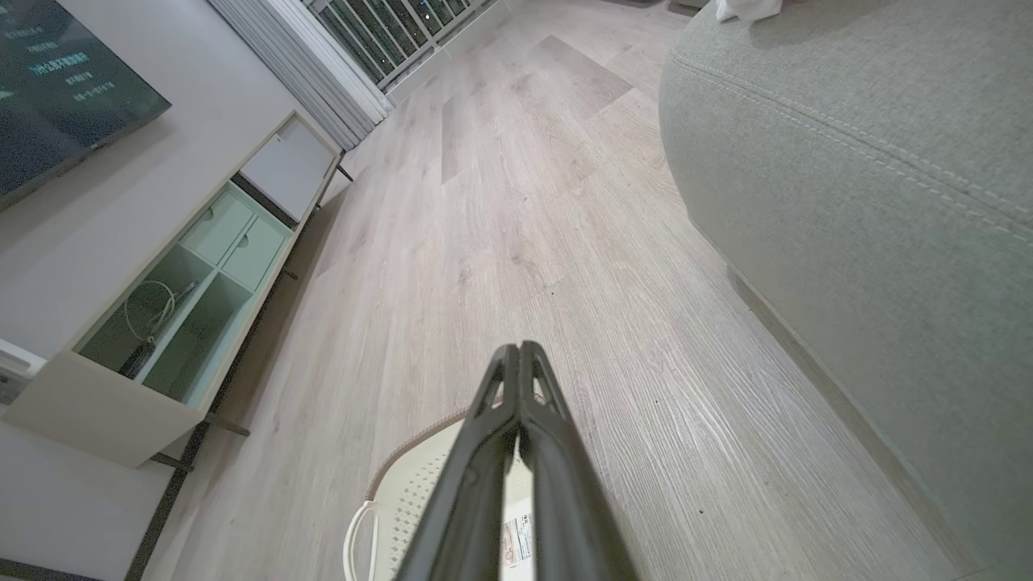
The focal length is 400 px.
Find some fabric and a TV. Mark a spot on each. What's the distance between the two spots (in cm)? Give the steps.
Fabric: pixel (281, 31), depth ≈ 312.8 cm
TV: pixel (77, 99), depth ≈ 149.5 cm
Difference across the image ≈ 131.2 cm
Depth difference = 312.8 - 149.5 = 163.3 cm
Distance = √(difference across the image² + depth difference²) = √(131.2² + 163.3²) = 209.5 cm
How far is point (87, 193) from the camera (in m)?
1.466
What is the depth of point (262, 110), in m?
2.848
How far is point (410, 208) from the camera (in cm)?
169.6
